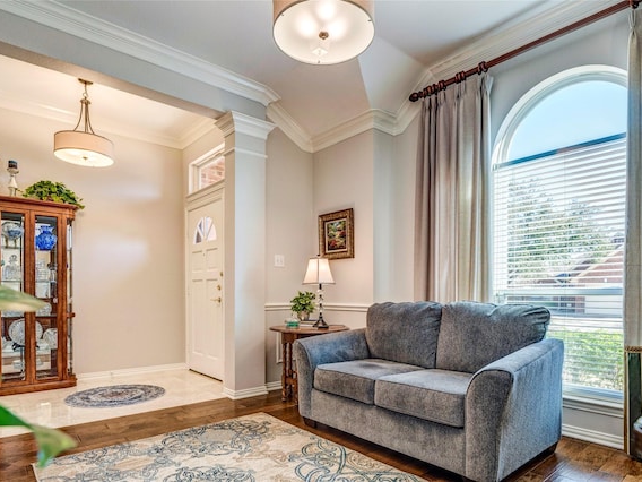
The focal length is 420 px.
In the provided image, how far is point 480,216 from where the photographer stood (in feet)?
10.4

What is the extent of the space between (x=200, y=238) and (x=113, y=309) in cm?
124

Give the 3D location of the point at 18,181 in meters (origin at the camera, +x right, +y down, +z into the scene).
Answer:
(-3.07, -0.60, 4.30)

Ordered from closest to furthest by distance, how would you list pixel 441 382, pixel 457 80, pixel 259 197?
1. pixel 441 382
2. pixel 457 80
3. pixel 259 197

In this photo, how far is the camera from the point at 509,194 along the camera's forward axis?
3256mm

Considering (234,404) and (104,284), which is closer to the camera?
(234,404)

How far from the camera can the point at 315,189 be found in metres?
4.62

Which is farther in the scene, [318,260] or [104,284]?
[104,284]

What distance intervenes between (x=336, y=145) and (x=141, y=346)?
10.5 ft

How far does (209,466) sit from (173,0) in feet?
9.72

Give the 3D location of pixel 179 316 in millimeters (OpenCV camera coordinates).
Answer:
(-1763, 933, 5268)

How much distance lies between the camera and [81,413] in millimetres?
3361

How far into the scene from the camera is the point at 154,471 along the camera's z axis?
7.57 feet

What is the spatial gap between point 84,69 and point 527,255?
3466 mm

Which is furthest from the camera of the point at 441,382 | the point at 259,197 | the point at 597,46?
the point at 259,197

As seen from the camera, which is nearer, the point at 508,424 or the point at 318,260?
the point at 508,424

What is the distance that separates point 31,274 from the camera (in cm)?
414

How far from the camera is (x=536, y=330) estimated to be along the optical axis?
98.9 inches

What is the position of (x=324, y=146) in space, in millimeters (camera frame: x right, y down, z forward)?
(41, -1005, 4520)

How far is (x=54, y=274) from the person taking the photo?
431 centimetres

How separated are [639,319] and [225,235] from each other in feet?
10.5

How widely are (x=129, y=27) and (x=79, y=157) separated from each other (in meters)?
1.38

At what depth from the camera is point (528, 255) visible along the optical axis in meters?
3.11
